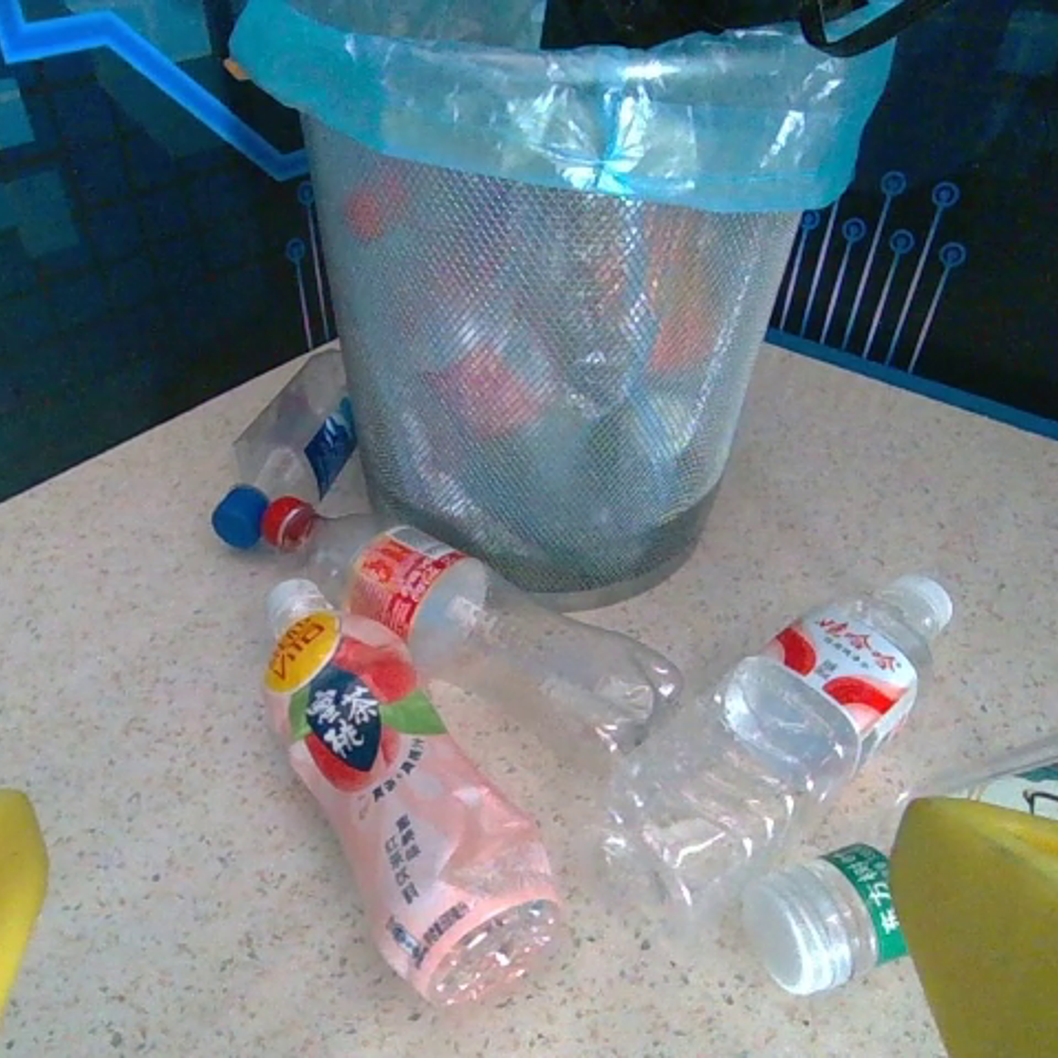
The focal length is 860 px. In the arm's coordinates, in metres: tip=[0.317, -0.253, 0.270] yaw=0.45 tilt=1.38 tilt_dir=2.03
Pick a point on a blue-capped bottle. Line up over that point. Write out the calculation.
Blue-capped bottle: pixel (298, 452)
Going straight down, the gripper lands: below the image
Offset right in the image: about -0.103 m
Offset up in the image: about 0.380 m
Image right, in the arm's axes = (cos(yaw), sin(yaw)) = (cos(0.45), sin(0.45)) = (0.900, 0.435)
Image up, in the arm's axes = (-sin(yaw), cos(yaw)) = (-0.435, 0.900)
Move = offset right * image right + offset up * image up = -0.103 * (0.900, 0.435) + 0.380 * (-0.435, 0.900) = (-0.258, 0.297) m
Goal = tip + move = (0.317, -0.253) + (-0.258, 0.297) = (0.059, 0.044) m
Distance to move = sqrt((-0.258)^2 + 0.297^2) = 0.393 m
Lined up to begin with (within 0.02 m)? 0.393 >= 0.02, so no
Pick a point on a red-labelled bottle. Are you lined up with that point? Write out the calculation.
Red-labelled bottle: pixel (472, 620)
Going straight down, the gripper lands: below the image
Offset right in the image: about 0.001 m
Offset up in the image: about 0.246 m
Image right, in the arm's axes = (cos(yaw), sin(yaw)) = (cos(0.45), sin(0.45)) = (0.900, 0.435)
Image up, in the arm's axes = (-sin(yaw), cos(yaw)) = (-0.435, 0.900)
Move = offset right * image right + offset up * image up = 0.001 * (0.900, 0.435) + 0.246 * (-0.435, 0.900) = (-0.106, 0.222) m
Goal = tip + move = (0.317, -0.253) + (-0.106, 0.222) = (0.211, -0.031) m
Distance to move = sqrt((-0.106)^2 + 0.222^2) = 0.246 m
Lined up (within 0.02 m)? 0.246 >= 0.02, so no
